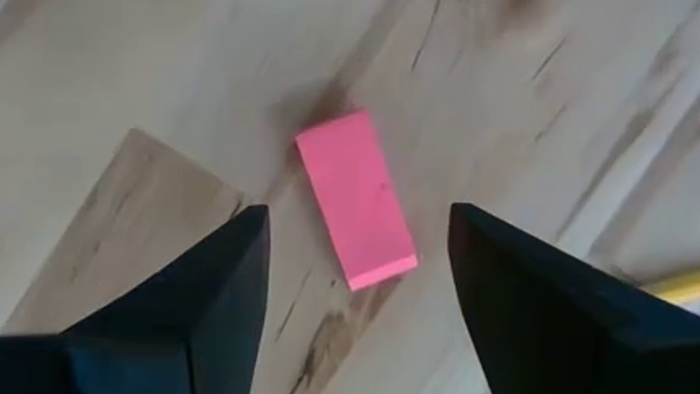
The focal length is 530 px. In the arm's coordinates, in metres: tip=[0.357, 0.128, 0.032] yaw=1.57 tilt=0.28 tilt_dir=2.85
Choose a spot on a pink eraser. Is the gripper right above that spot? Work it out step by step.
Pink eraser: pixel (341, 149)
Going straight down, the gripper lands at: (342, 192)
Error right in the picture ≈ 0.000 m
Error up in the picture ≈ 0.012 m
Picture right, in the arm's axes = (cos(yaw), sin(yaw)) = (cos(1.57), sin(1.57)) = (0.001, 1.000)
Picture up, in the arm's axes = (-sin(yaw), cos(yaw)) = (-1.000, 0.001)
Move = error right · picture right + error up · picture up = 0.000 · (0.001, 1.000) + 0.012 · (-1.000, 0.001) = (-0.012, 0.000) m
Target = tip + move = (0.357, 0.128) + (-0.012, 0.000) = (0.345, 0.128) m
Length of the move = √((-0.012)² + 0.000²) = 0.012 m
Lined up (within 0.02 m)? 0.012 < 0.02, so yes
